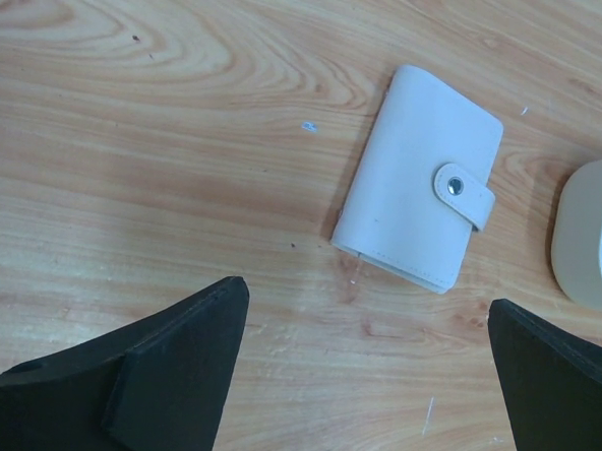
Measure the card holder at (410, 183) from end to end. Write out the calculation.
Real size ≈ 10.6 cm
Opposite edges: (391, 271), (461, 95)
Size in pixels = √((461 - 391)² + (271 - 95)²) = 189 px
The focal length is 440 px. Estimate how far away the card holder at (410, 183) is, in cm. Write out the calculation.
Depth = focal length × real size / size in pixels = 440 × 10.6 / 189 = 24.7 cm
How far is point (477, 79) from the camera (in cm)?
26.8
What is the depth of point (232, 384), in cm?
21.1
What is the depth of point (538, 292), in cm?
28.7
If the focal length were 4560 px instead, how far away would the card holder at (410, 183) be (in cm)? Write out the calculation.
Depth = focal length × real size / size in pixels = 4560 × 10.6 / 189 = 255.7 cm
